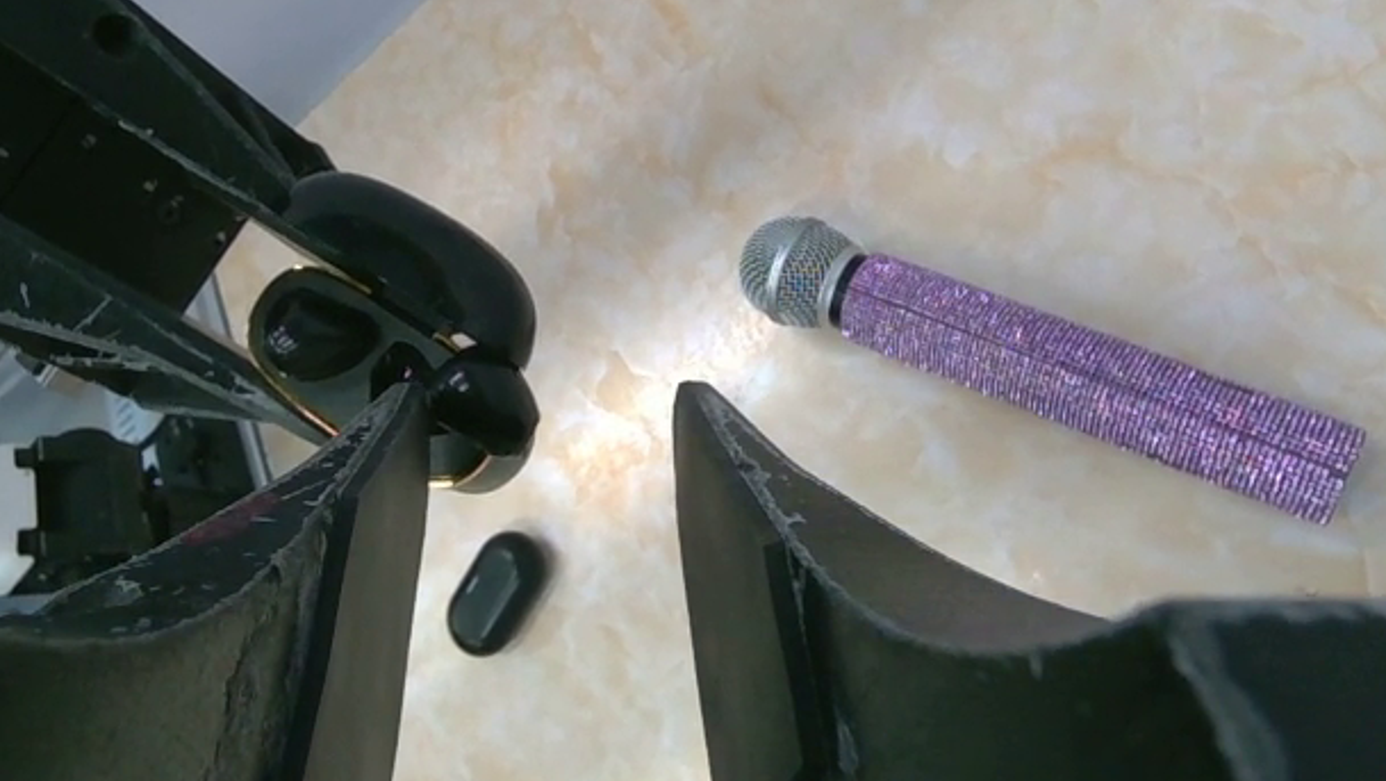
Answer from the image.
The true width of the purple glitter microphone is 0.038 m.
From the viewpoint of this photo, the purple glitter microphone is 0.334 m away.
